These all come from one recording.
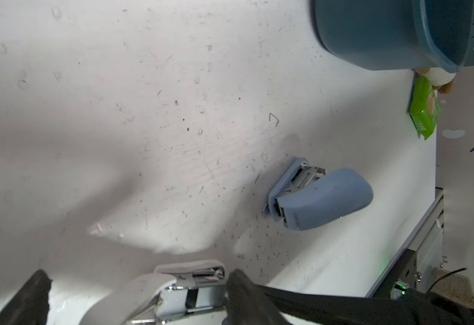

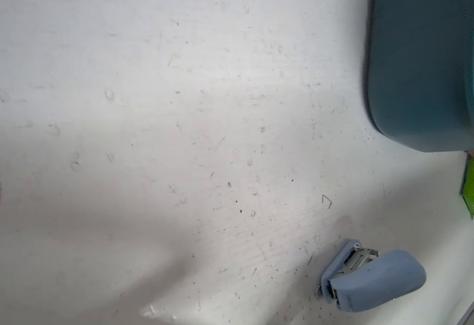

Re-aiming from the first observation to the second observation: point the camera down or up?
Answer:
Up
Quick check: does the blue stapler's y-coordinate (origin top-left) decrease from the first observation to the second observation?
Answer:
No
